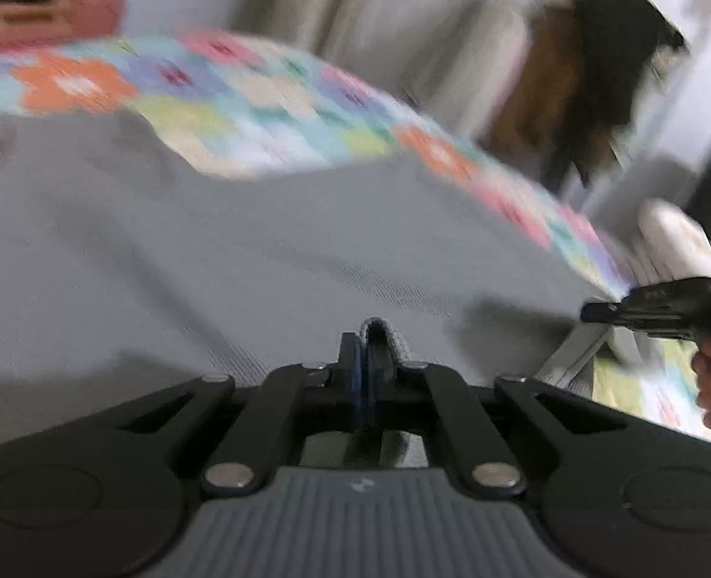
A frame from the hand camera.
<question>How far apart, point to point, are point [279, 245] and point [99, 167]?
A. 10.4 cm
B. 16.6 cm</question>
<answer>B.</answer>
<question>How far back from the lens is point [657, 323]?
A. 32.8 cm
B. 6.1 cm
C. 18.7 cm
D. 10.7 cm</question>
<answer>A.</answer>
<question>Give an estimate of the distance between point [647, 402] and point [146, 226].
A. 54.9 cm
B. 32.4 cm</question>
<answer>A.</answer>
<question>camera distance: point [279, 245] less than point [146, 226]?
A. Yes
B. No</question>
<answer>B.</answer>
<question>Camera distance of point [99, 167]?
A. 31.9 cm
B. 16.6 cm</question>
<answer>A.</answer>
